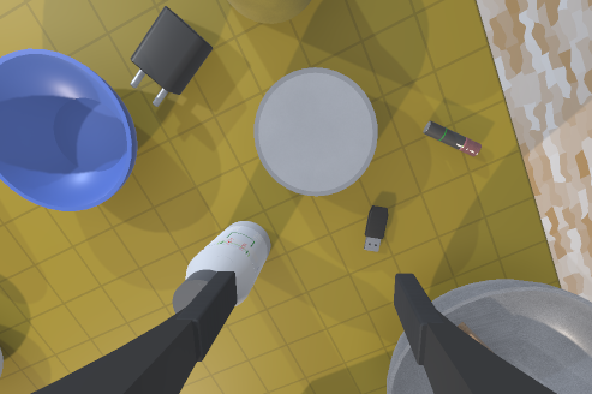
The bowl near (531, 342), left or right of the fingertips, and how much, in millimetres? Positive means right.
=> +189
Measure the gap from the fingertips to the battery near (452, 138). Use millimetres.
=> 163
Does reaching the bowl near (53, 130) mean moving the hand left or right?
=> left
